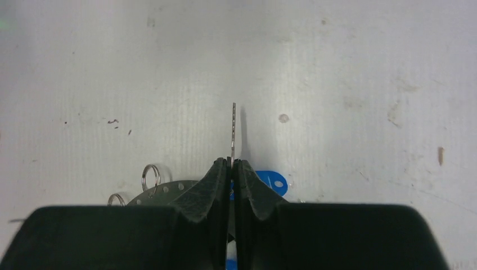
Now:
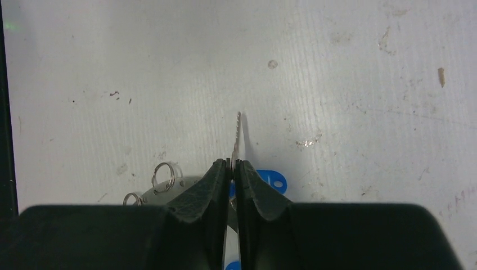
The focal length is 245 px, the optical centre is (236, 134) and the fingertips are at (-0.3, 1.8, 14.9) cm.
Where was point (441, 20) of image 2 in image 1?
[446, 102]
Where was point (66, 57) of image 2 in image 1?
[62, 74]
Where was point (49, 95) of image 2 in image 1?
[38, 112]
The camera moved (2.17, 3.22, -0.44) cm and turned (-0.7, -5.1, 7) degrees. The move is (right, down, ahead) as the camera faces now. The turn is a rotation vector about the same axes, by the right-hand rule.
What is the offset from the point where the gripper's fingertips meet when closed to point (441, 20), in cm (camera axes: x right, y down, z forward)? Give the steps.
Same point in image 1: (446, 102)
Lens distortion: small
With the camera's turn undone = (446, 102) rotated by (0.7, 5.1, -7) degrees = (481, 67)
Parallax in y = 67 - 20 = 47 px
Pixels from centre = 67 - 134 = -67 px
Depth = (focal length * move down - pixels from centre * move ahead) / parallax = (245 * 3.22 - (-67) * (-0.44)) / 47 = (788.9 - 29.48) / 47 = 759.42 / 47 = 16.2 cm
Right of the camera: about 13.7 cm
Down from the camera: about -7.7 cm
Offset = (right, down, depth) - fingertips = (13.7, -7.7, 16.2) - (-0.3, 1.8, 14.9) = (14.0, -9.5, 1.3) cm
Is that point where the fingertips would close? no
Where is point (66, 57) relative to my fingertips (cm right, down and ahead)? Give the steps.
Same point in image 1: (62, 74)
Lens distortion: small
With the camera's turn undone = (62, 74) rotated by (0.7, 5.1, -7) degrees = (87, 94)
Parallax in y = 94 - 57 = 37 px
Pixels from centre = 94 - 134 = -40 px
Depth = (focal length * move down - pixels from centre * move ahead) / parallax = (245 * 3.22 - (-40) * (-0.44)) / 37 = (788.9 - 17.6) / 37 = 771.3 / 37 = 20.8 cm
Right of the camera: about -14.7 cm
Down from the camera: about -6.7 cm
Offset = (right, down, depth) - fingertips = (-14.7, -6.7, 20.8) - (-0.3, 1.8, 14.9) = (-14.4, -8.5, 5.9) cm
Is that point where the fingertips would close? no
